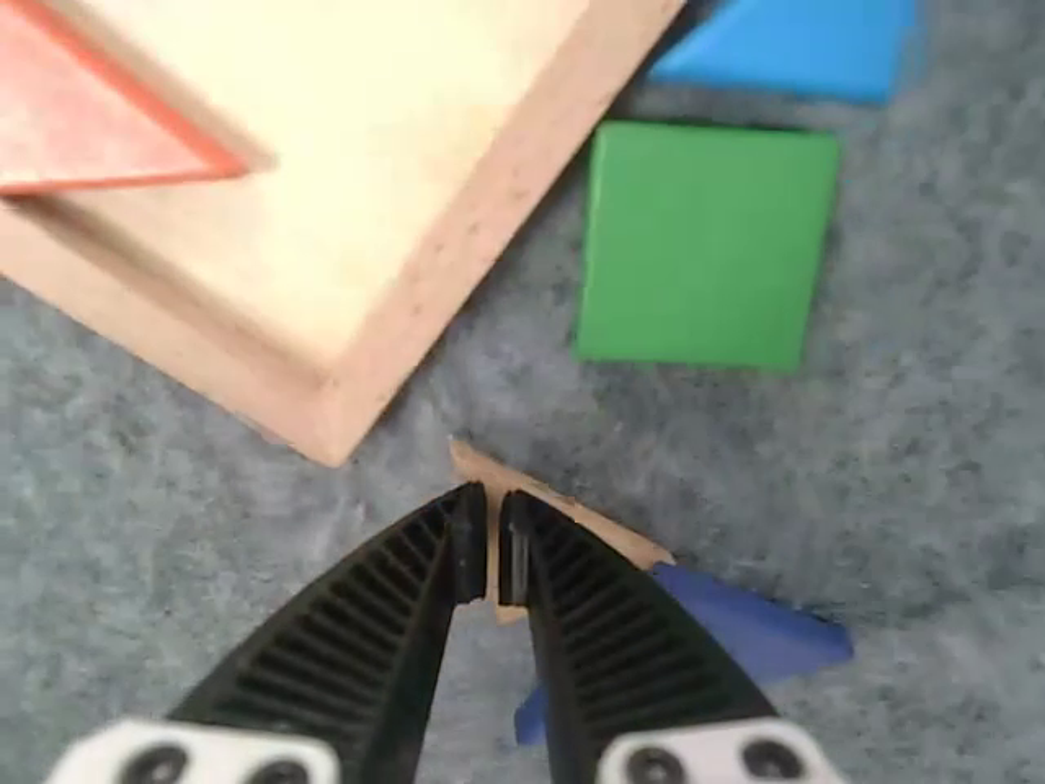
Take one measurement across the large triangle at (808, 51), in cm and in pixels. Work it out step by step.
Physical size ~ 3.3 cm
Endpoints: (668, 51), (905, 51)
Apparent size = 905 - 668 = 237 px
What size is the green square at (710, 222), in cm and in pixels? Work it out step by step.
Physical size ~ 3.5 cm
Endpoints: (697, 363), (719, 127)
Apparent size = sqrt((719 - 697)**2 + (363 - 127)**2) = 237 px
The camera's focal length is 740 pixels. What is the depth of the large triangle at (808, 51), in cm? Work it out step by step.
Depth = focal length * physical size / apparent size = 740 * 3.3 / 237 = 10.3 cm
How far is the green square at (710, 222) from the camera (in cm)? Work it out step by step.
Depth = focal length * physical size / apparent size = 740 * 3.5 / 237 = 10.9 cm
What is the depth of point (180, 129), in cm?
10.4
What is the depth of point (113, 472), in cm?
13.3
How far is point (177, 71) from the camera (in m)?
0.108
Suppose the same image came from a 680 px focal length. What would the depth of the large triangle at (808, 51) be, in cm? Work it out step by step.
Depth = focal length * physical size / apparent size = 680 * 3.3 / 237 = 9.5 cm
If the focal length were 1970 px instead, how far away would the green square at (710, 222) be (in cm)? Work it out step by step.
Depth = focal length * physical size / apparent size = 1970 * 3.5 / 237 = 29.1 cm
